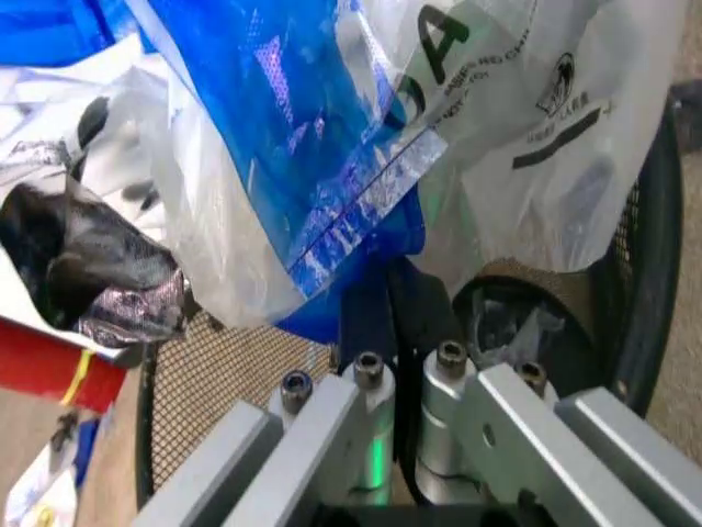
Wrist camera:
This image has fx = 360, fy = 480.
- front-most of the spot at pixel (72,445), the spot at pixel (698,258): spot at pixel (698,258)
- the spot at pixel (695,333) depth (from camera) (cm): 25.8
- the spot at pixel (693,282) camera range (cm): 27.0
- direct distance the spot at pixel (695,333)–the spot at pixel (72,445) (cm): 98.5
